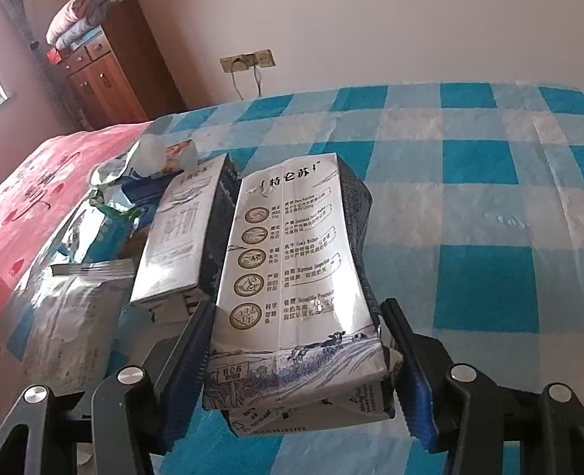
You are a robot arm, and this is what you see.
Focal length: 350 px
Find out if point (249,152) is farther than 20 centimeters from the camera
Yes.
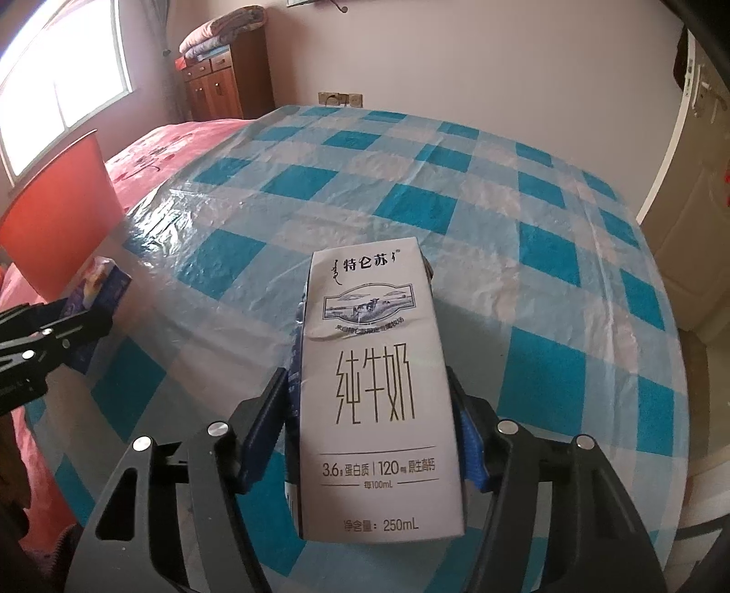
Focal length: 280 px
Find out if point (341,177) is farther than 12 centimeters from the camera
Yes.
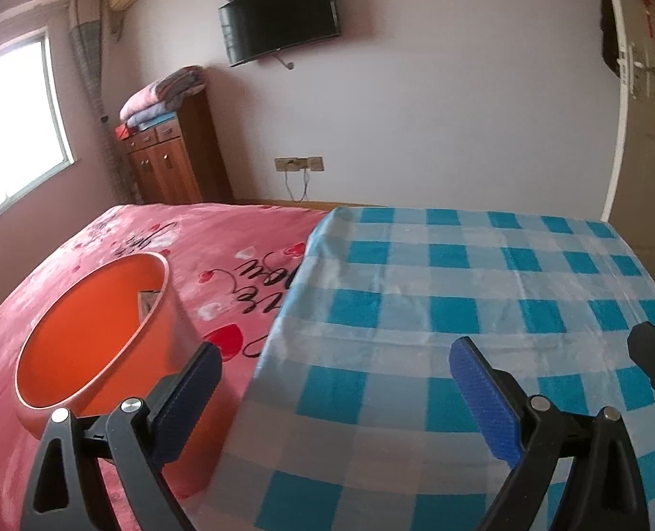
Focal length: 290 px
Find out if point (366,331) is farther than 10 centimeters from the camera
Yes.
